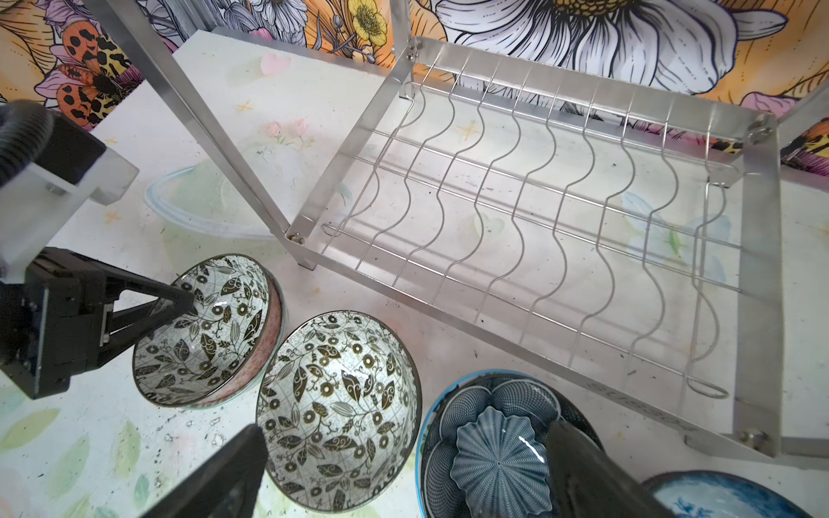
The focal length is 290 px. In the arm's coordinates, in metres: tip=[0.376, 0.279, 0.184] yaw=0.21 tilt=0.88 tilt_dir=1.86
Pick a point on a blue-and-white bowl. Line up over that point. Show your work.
Blue-and-white bowl: pixel (718, 495)
Where the gripper would land: (418, 425)
Offset right in the picture ≈ 0.177 m
Offset up in the picture ≈ -0.037 m
Picture right, in the arm's axes = (cos(yaw), sin(yaw)) = (cos(0.21), sin(0.21)) = (0.978, 0.208)
Picture up, in the arm's axes = (-sin(yaw), cos(yaw)) = (-0.208, 0.978)
Move = offset right × picture right + offset up × picture up = 0.177 × (0.978, 0.208) + (-0.037) × (-0.208, 0.978) = (0.181, 0.001) m
Target = tip + move = (0.376, 0.279) + (0.181, 0.001) = (0.557, 0.280) m
Distance to move = √(0.181² + 0.001²) = 0.181 m
Already lined up (within 0.02 m)? 0.181 ≥ 0.02, so no
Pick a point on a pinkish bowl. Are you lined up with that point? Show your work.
Pinkish bowl: pixel (269, 354)
Where the gripper would land: (418, 425)
Offset right in the picture ≈ -0.120 m
Offset up in the picture ≈ 0.048 m
Picture right, in the arm's axes = (cos(yaw), sin(yaw)) = (cos(0.21), sin(0.21)) = (0.978, 0.208)
Picture up, in the arm's axes = (-sin(yaw), cos(yaw)) = (-0.208, 0.978)
Move = offset right × picture right + offset up × picture up = -0.120 × (0.978, 0.208) + 0.048 × (-0.208, 0.978) = (-0.127, 0.022) m
Target = tip + move = (0.376, 0.279) + (-0.127, 0.022) = (0.249, 0.301) m
Distance to move = √((-0.127)² + 0.022²) = 0.129 m
Lined up (within 0.02 m)? 0.129 ≥ 0.02, so no
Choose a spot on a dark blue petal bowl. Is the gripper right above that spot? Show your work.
Dark blue petal bowl: pixel (489, 448)
Where the gripper would land: (418, 425)
Offset right in the picture ≈ 0.052 m
Offset up in the picture ≈ -0.017 m
Picture right, in the arm's axes = (cos(yaw), sin(yaw)) = (cos(0.21), sin(0.21)) = (0.978, 0.208)
Picture up, in the arm's axes = (-sin(yaw), cos(yaw)) = (-0.208, 0.978)
Move = offset right × picture right + offset up × picture up = 0.052 × (0.978, 0.208) + (-0.017) × (-0.208, 0.978) = (0.054, -0.006) m
Target = tip + move = (0.376, 0.279) + (0.054, -0.006) = (0.430, 0.273) m
Distance to move = √(0.054² + (-0.006)²) = 0.054 m
Lined up (within 0.02 m)? 0.054 ≥ 0.02, so no
